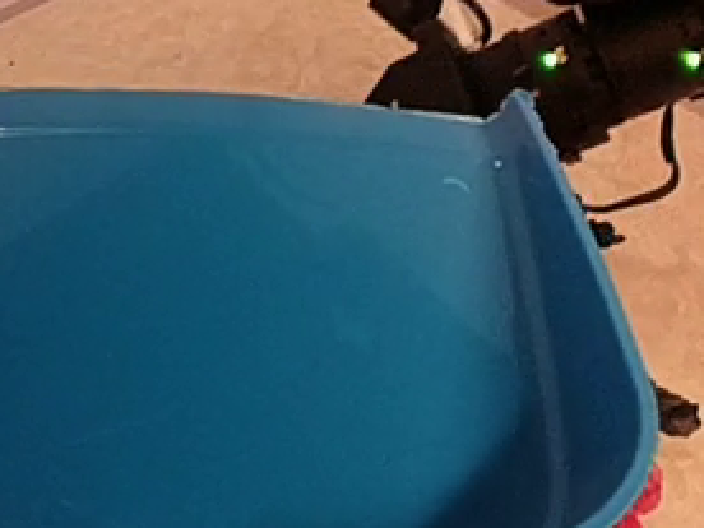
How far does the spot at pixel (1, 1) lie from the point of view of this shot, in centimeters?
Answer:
69.2 centimeters
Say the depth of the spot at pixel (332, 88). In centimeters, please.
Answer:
64.8 centimeters
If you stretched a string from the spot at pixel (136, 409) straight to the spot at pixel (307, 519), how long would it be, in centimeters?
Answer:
2.9 centimeters
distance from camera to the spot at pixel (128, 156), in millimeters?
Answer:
153 millimeters
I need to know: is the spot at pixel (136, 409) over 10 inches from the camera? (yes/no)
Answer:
No
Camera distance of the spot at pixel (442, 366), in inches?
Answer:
5.5 inches
